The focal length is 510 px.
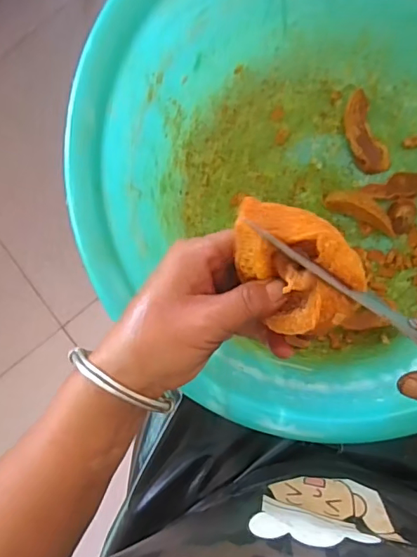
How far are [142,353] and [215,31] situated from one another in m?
0.342

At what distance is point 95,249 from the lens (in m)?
0.425

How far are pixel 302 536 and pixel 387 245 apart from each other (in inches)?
14.45

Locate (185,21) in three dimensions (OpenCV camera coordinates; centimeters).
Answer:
(-1.7, -21.1, 47.7)

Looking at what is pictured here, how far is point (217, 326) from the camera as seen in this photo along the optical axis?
28.8cm

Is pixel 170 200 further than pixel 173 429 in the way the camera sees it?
Yes

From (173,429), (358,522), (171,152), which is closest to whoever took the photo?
(358,522)

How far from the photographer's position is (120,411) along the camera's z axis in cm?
30.7

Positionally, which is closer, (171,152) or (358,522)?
(358,522)

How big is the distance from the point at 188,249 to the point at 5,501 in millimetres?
194

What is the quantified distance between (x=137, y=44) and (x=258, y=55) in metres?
0.153

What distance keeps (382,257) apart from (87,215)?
1.024 feet

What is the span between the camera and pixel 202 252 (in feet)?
0.985

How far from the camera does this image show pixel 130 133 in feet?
1.580

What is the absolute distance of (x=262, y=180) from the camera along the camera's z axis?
57.3 centimetres

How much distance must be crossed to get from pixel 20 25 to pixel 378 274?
3.732 ft

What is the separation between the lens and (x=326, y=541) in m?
0.269

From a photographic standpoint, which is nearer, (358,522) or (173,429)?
(358,522)

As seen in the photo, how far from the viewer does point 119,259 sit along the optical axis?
0.438 m

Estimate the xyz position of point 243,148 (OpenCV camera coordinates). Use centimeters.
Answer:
(4.0, -13.5, 58.2)

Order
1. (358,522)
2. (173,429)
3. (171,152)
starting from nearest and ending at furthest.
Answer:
(358,522) → (173,429) → (171,152)

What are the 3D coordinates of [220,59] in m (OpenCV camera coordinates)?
(0.014, -0.204, 0.533)

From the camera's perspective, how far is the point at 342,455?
1.575 ft
